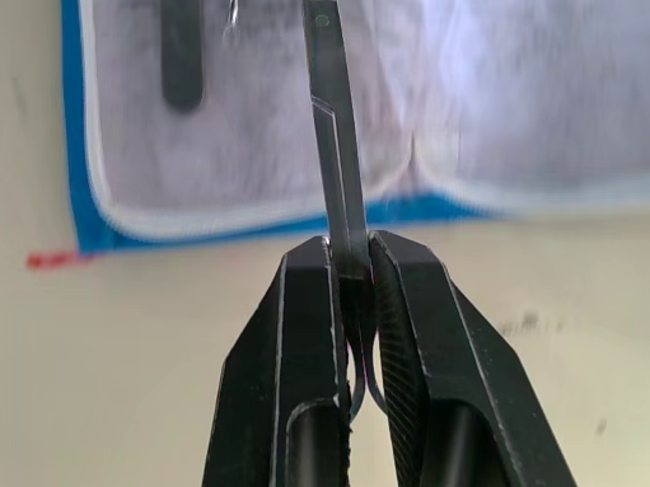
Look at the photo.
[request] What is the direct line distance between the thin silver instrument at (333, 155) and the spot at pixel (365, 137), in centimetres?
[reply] ~3.2 cm
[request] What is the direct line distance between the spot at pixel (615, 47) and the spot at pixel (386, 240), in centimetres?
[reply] ~10.2 cm
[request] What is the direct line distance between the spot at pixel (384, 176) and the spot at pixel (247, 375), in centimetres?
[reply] ~8.5 cm
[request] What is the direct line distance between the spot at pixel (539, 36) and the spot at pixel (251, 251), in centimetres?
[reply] ~9.9 cm
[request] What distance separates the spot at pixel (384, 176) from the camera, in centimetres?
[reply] ~13.6 cm
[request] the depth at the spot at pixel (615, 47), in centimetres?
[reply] ~14.0 cm
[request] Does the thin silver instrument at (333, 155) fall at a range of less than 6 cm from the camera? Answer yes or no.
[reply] No
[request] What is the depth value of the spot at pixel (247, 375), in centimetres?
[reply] ~6.3 cm
